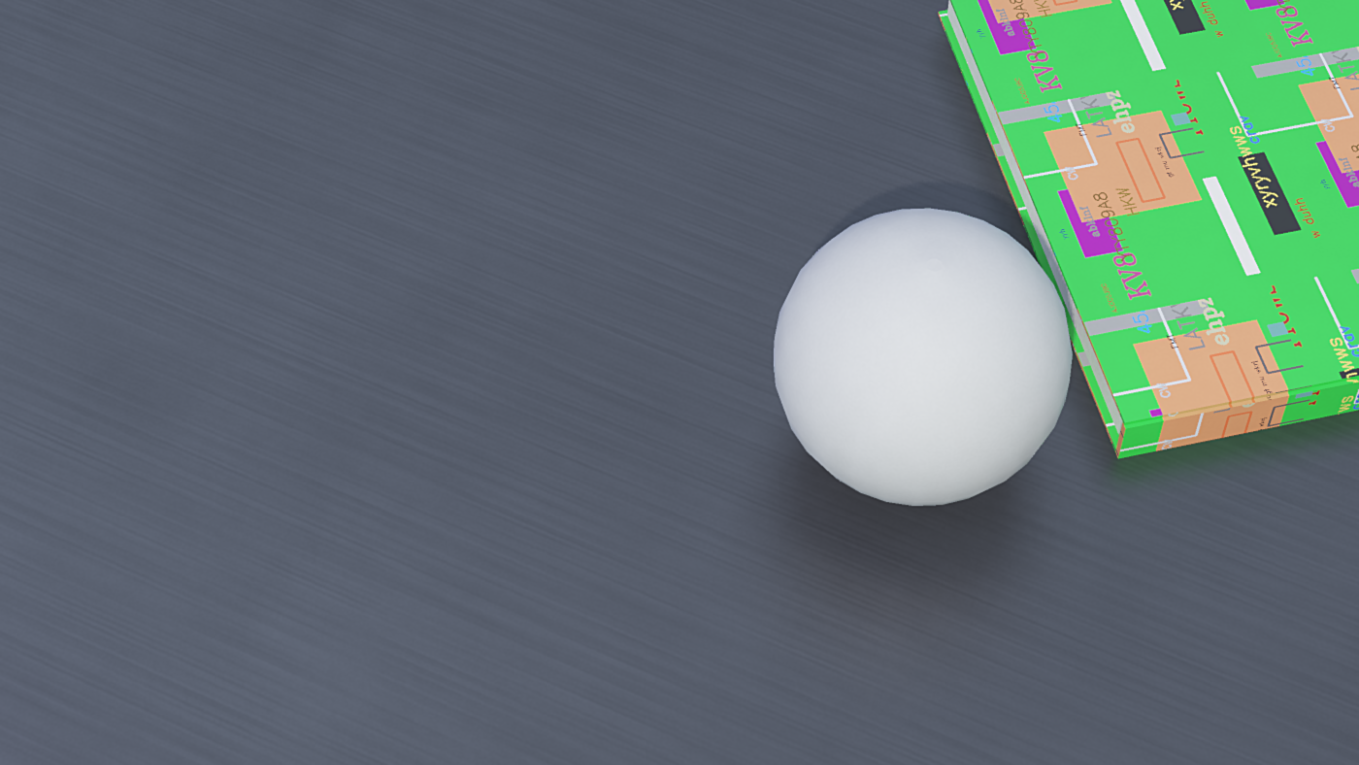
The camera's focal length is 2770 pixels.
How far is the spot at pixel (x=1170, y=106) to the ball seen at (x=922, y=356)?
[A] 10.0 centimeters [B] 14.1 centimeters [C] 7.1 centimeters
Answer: B
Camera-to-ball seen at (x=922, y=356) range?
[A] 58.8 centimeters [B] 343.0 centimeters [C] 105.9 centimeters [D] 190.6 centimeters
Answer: A
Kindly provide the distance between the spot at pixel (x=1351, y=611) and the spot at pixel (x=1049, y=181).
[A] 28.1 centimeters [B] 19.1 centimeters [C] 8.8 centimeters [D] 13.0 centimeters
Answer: D
